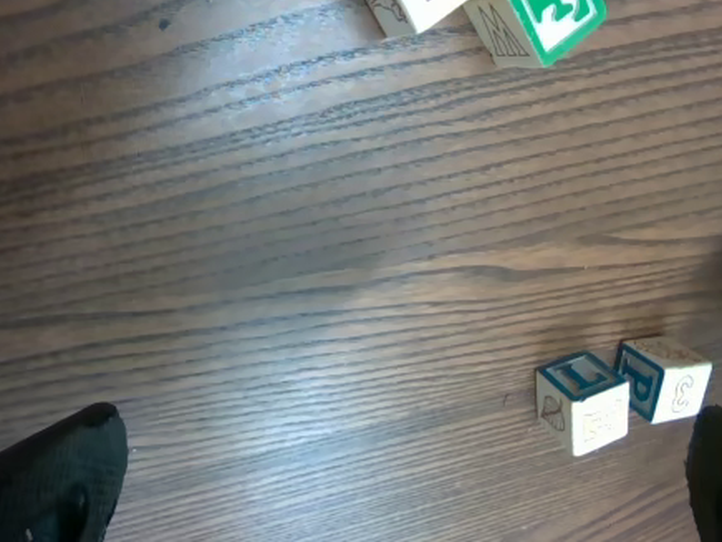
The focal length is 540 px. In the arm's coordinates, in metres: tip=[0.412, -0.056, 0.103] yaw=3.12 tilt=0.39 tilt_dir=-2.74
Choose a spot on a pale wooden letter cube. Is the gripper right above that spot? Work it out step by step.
Pale wooden letter cube: pixel (583, 391)
Going straight down, the gripper lands at: (288, 252)
Gap right in the image ≈ 0.120 m
Gap up in the image ≈ -0.068 m
Image right, in the arm's axes = (cos(yaw), sin(yaw)) = (cos(3.12), sin(3.12)) = (-1.000, 0.022)
Image up, in the arm's axes = (-sin(yaw), cos(yaw)) = (-0.022, -1.000)
Move = gap right × image right + gap up × image up = 0.120 × (-1.000, 0.022) + (-0.068) × (-0.022, -1.000) = (-0.119, 0.071) m
New position = tip + move = (0.412, -0.056) + (-0.119, 0.071) = (0.293, 0.015) m
Length of the move = √((-0.119)² + 0.071²) = 0.139 m
Lined up (within 0.02 m)? 0.139 ≥ 0.02, so no
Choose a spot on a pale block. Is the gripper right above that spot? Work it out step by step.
Pale block: pixel (539, 10)
Going straight down, the gripper lands at: (288, 252)
Gap right in the image ≈ 0.076 m
Gap up in the image ≈ 0.082 m
Image right, in the arm's axes = (cos(yaw), sin(yaw)) = (cos(3.12), sin(3.12)) = (-1.000, 0.022)
Image up, in the arm's axes = (-sin(yaw), cos(yaw)) = (-0.022, -1.000)
Move = gap right × image right + gap up × image up = 0.076 × (-1.000, 0.022) + 0.082 × (-0.022, -1.000) = (-0.078, -0.080) m
New position = tip + move = (0.412, -0.056) + (-0.078, -0.080) = (0.334, -0.136) m
Length of the move = √((-0.078)² + (-0.080)²) = 0.112 m
Lined up (within 0.02 m)? 0.112 ≥ 0.02, so no
